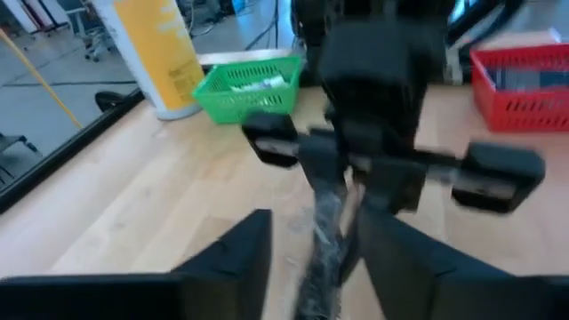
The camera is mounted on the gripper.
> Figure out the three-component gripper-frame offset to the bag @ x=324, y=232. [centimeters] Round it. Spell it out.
Right one centimetre; down three centimetres; forward three centimetres.
